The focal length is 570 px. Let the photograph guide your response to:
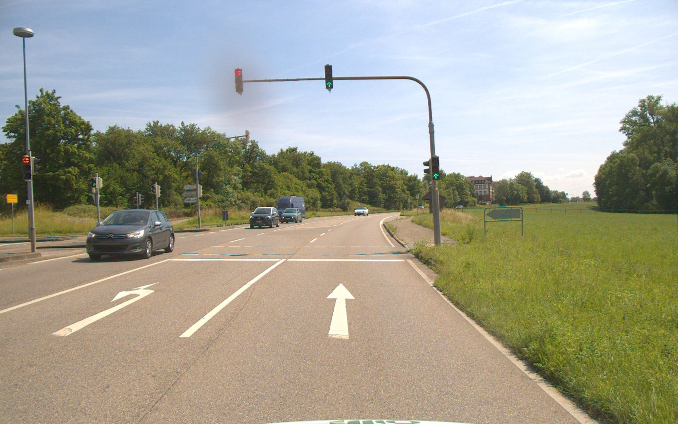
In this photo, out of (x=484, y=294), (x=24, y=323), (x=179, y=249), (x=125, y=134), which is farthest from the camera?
(x=125, y=134)

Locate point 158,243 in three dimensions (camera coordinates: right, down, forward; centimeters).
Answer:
(-606, 108, 1861)

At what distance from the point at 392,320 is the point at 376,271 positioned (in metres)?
6.05

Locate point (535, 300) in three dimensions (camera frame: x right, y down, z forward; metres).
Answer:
(2.67, 1.22, 7.97)

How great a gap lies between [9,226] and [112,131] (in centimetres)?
1790

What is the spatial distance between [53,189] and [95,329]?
195 feet

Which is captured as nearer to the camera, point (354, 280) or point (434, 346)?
point (434, 346)

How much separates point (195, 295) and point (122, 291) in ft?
4.86

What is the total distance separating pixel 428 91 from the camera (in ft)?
68.4

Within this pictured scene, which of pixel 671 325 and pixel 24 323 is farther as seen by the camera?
pixel 24 323

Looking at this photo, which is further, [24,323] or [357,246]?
[357,246]

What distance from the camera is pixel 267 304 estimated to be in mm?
9054

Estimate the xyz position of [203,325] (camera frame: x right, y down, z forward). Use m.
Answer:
(-1.84, 1.46, 7.44)

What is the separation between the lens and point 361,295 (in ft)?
33.5

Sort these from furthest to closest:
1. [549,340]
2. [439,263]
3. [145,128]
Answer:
[145,128] → [439,263] → [549,340]

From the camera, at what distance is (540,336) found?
5.93m

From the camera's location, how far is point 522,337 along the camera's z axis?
6.21m

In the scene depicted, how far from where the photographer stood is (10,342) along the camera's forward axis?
21.2ft

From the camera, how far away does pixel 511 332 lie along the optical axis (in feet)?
21.9

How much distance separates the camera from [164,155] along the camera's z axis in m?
73.8

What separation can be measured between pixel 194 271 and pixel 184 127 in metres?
66.0

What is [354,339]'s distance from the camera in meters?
6.69

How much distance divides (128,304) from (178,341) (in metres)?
2.90
